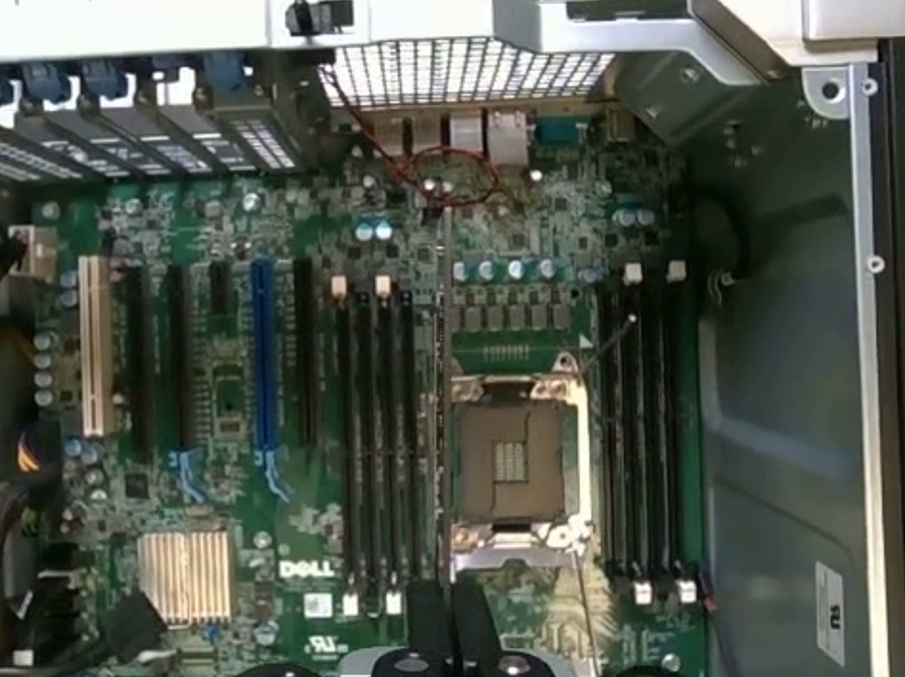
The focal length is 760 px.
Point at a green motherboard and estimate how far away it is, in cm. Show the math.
Location: (312, 341)
Opposite edges: (65, 454), (695, 389)
Apparent size = sqrt((695 - 65)^2 + (454 - 389)^2) = 633 px
Actual size: about 30.6 cm
Distance = focal length * actual size / apparent size = 760 * 30.6 / 633 = 36.7 cm
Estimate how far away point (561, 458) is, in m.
0.363
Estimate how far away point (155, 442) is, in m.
0.370
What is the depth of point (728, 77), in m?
0.228
